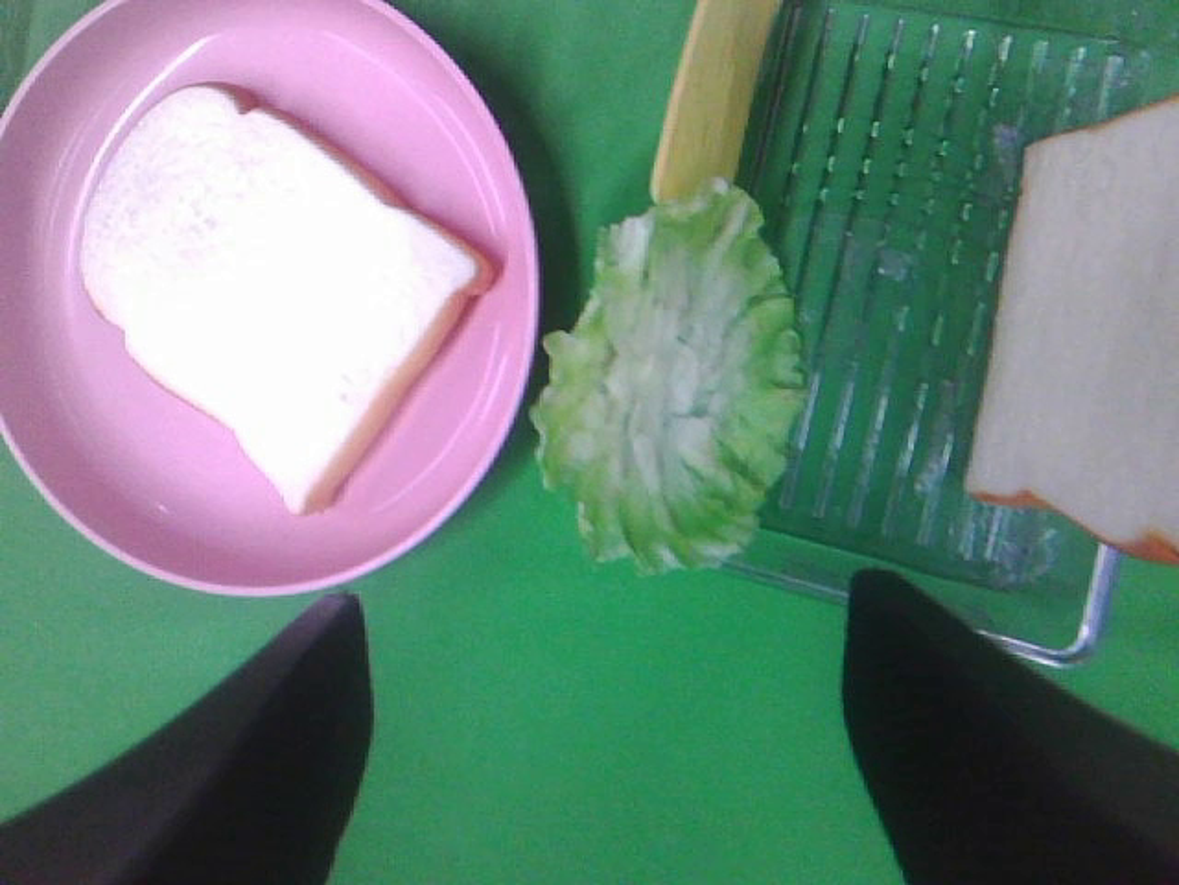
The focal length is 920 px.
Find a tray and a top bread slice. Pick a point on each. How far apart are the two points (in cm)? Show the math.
Tray: pixel (894, 120), depth ≈ 30.0 cm
Top bread slice: pixel (268, 281), depth ≈ 31.6 cm
Gap in the image plane ≈ 21.4 cm
Depth gap = 31.6 - 30.0 = 1.6 cm
Distance = √(gap in the image plane² + depth gap²) = √(21.4² + 1.6²) = 21.5 cm
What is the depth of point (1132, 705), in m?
0.29
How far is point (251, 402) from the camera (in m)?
0.32
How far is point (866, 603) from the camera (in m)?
0.11
